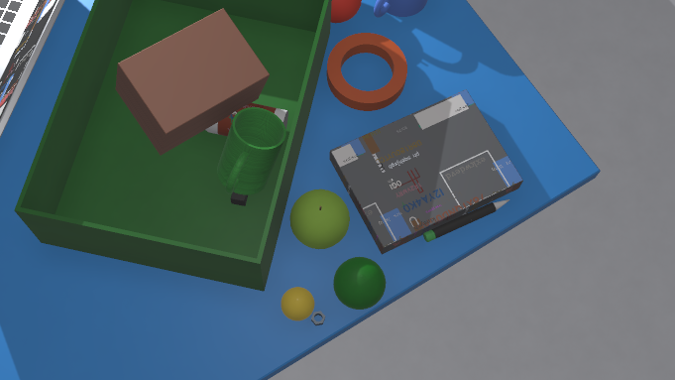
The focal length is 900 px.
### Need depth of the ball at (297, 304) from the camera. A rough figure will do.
Depth: 113 centimeters.

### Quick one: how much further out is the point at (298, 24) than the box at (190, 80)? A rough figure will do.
It's 19 centimeters farther away.

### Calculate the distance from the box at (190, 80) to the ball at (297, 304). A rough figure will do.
Roughly 31 centimeters in a straight line.

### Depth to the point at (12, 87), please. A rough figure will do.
Looks like 109 centimeters.

